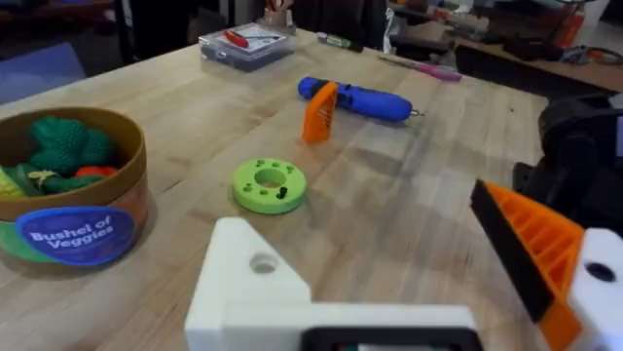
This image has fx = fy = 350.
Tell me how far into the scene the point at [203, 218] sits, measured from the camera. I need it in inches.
15.2in.

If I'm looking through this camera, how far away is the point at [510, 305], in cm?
34.8cm.

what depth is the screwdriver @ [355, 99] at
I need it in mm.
618mm.

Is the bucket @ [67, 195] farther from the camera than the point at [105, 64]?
No.

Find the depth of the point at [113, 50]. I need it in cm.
286.3cm.

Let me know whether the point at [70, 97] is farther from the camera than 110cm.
No.

